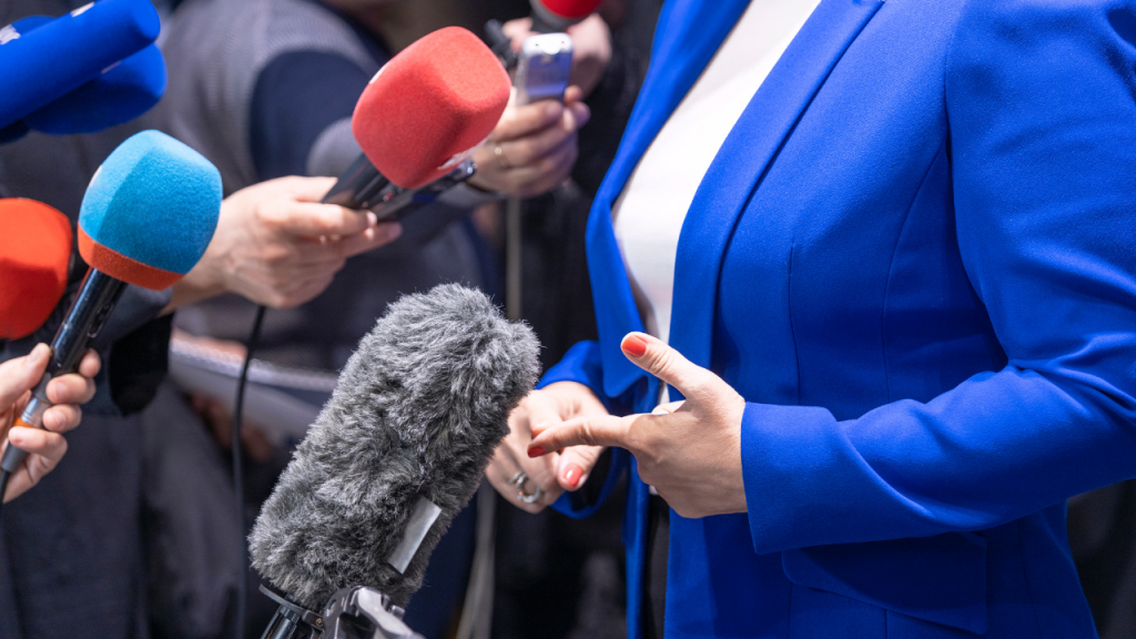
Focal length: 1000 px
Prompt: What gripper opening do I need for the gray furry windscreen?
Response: 103mm

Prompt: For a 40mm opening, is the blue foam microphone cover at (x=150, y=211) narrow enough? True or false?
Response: false

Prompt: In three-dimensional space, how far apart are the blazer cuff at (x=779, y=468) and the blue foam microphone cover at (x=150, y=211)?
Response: 477mm

